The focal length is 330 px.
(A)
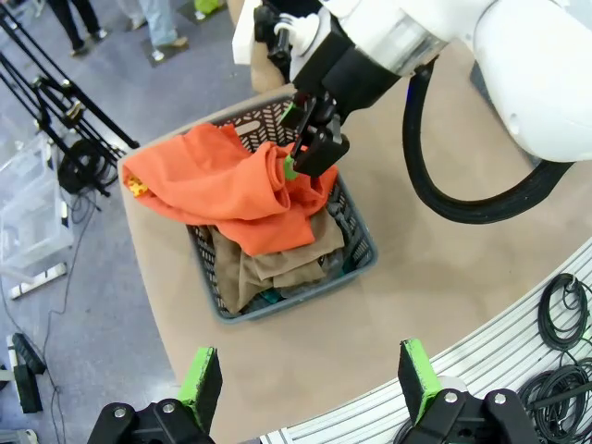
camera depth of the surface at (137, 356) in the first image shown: 133.9 cm.
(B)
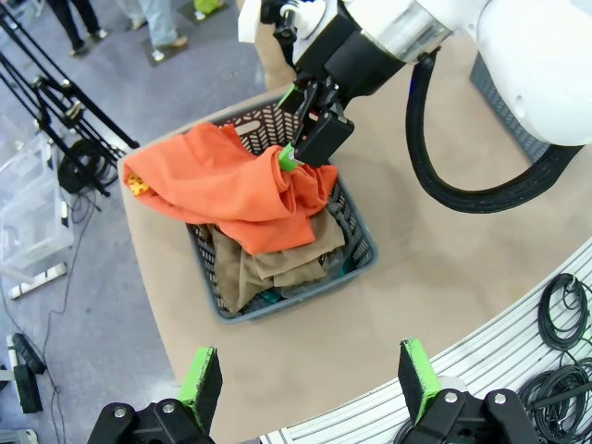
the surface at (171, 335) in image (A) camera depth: 52.2 cm.
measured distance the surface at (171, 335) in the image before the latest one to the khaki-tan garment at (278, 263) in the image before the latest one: 25.1 cm.
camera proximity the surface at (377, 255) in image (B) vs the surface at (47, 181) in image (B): The surface at (377, 255) in image (B).
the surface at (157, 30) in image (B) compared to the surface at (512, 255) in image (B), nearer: The surface at (512, 255) in image (B).
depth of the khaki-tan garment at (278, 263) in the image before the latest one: 42.8 cm.
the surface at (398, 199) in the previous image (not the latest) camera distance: 57.3 cm.
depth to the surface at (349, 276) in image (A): 42.5 cm.
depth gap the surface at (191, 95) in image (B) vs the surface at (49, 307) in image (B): 32.0 cm.
